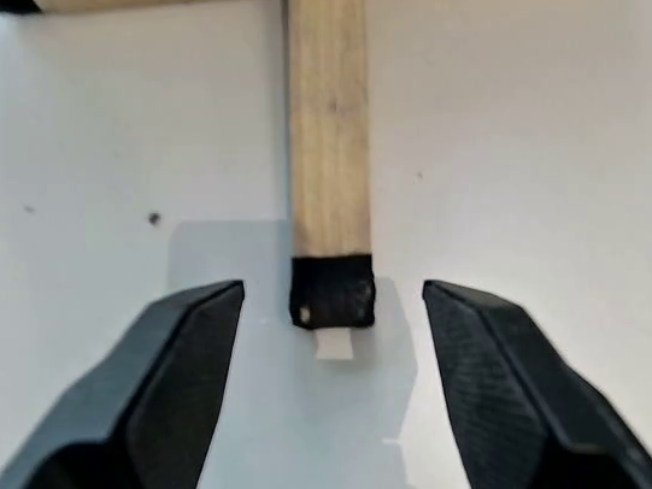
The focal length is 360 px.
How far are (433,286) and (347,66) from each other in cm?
7.3

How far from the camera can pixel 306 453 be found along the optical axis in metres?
0.104

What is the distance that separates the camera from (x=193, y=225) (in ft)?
0.416

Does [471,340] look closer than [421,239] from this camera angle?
Yes

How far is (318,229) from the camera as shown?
0.350 feet

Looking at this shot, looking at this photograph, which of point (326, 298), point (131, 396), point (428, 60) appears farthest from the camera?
point (428, 60)

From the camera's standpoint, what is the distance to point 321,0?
125 millimetres

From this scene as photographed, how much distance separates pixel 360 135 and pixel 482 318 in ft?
0.222

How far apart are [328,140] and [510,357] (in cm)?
7.9

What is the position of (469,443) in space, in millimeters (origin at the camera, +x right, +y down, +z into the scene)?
(29, 40, 71)

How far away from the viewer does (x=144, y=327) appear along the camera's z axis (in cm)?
6.7

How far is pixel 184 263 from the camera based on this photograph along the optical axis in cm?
12.3

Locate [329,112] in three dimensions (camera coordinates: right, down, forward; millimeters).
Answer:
(1, -40, 116)

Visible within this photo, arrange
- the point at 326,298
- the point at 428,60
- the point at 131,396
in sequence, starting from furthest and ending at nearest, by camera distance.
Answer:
the point at 428,60
the point at 326,298
the point at 131,396

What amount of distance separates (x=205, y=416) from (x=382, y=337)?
0.060 metres

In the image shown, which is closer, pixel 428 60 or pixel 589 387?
pixel 589 387

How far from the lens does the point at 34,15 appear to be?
0.500ft

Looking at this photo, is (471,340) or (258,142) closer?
(471,340)

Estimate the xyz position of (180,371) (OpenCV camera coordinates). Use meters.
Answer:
(-0.026, 0.022, 0.062)

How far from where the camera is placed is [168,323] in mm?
66

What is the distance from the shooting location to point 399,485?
0.331ft

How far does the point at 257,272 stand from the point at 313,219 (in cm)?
2.9

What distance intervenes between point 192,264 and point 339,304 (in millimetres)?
53
